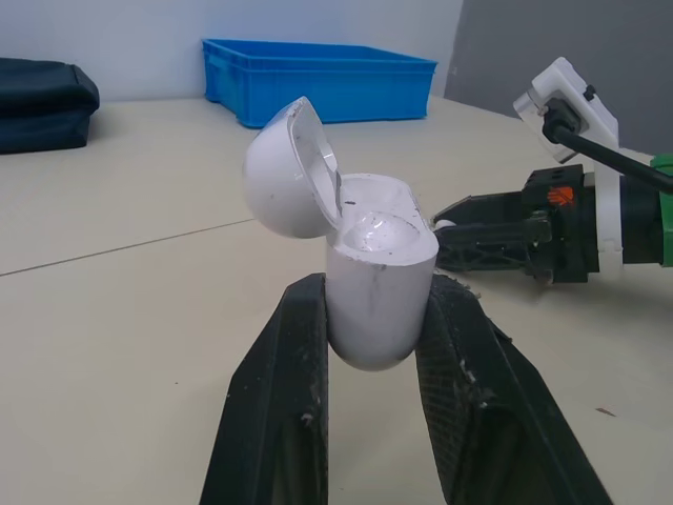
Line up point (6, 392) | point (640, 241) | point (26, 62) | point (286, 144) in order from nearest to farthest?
point (286, 144)
point (6, 392)
point (640, 241)
point (26, 62)

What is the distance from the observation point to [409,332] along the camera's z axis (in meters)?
0.078

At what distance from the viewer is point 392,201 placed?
0.082m

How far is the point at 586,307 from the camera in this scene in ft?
0.762

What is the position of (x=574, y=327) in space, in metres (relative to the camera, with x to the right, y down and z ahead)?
(0.124, 0.041, 0.217)

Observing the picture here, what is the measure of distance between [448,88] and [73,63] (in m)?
0.722

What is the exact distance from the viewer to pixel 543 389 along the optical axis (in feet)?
0.205

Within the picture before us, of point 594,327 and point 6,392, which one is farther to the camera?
point 594,327

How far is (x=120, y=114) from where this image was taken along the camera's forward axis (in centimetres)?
51.3

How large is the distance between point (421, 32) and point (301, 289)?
0.886m

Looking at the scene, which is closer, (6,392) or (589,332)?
(6,392)

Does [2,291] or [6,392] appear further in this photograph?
[2,291]

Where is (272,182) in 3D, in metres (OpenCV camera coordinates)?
(-0.011, -0.011, 0.069)

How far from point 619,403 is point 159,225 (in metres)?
0.277

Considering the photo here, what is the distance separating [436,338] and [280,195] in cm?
3.7

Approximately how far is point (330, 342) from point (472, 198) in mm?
199

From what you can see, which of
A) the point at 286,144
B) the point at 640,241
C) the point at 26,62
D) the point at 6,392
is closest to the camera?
the point at 286,144

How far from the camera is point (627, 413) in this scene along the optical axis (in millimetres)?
173

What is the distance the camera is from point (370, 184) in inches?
3.39

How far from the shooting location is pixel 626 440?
0.530 feet

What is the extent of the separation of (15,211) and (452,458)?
0.323 metres

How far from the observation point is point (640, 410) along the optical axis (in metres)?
0.175

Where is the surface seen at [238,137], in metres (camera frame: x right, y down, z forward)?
(-0.114, -0.128, 0.466)
